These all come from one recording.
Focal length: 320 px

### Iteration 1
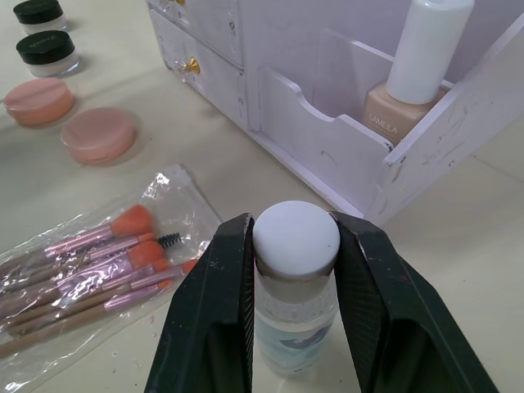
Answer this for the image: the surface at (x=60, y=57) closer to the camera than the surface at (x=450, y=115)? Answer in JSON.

{"value": false}


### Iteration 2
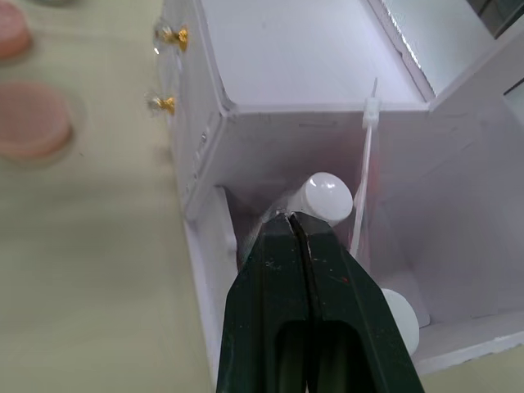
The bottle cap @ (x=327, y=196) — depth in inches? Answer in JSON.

{"value_in": 5}

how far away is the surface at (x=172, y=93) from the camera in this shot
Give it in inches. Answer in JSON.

{"value_in": 9}

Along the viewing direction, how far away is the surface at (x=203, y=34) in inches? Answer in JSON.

{"value_in": 6}


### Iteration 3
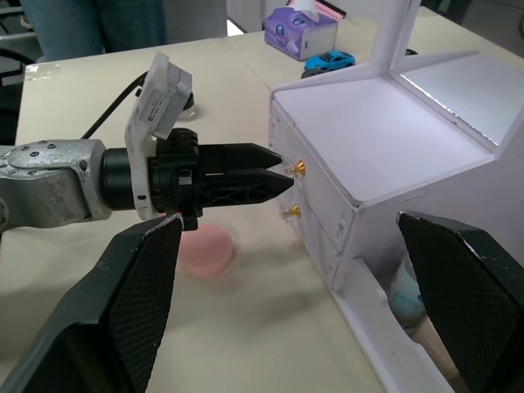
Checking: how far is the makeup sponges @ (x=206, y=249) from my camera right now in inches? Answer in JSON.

{"value_in": 13}

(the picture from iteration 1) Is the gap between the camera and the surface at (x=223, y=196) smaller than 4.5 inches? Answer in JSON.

{"value": false}

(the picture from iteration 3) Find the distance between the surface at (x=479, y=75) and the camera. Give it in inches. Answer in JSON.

{"value_in": 13}

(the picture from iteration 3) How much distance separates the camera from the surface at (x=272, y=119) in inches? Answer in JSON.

{"value_in": 12}

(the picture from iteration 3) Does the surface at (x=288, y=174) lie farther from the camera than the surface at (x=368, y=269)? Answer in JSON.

{"value": true}

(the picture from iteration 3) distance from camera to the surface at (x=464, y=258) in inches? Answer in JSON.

{"value_in": 3}

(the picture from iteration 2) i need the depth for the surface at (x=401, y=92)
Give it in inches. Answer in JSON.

{"value_in": 7}

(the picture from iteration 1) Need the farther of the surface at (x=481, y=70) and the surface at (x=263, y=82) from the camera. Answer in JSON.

{"value": "surface at (x=263, y=82)"}

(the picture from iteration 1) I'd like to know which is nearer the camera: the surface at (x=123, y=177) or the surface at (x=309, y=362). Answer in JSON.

{"value": "surface at (x=309, y=362)"}

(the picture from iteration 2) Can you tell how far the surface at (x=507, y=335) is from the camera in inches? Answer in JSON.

{"value_in": 5}

